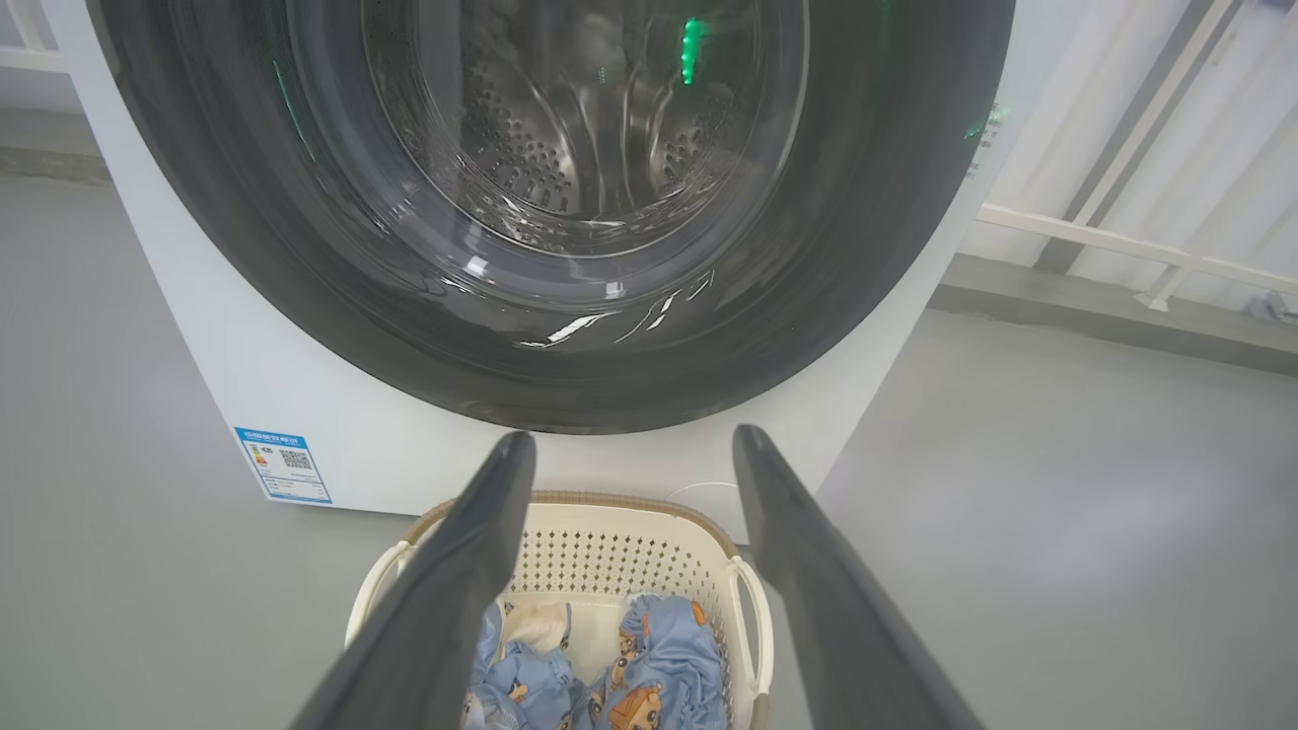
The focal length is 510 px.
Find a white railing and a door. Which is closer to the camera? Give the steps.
White railing: at (1114, 244), depth ≈ 114.5 cm
Door: at (811, 303), depth ≈ 31.9 cm
Depths: 31.9 < 114.5
Closer: door
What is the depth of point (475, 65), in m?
0.306
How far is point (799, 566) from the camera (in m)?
0.078
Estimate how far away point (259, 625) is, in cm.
44.2
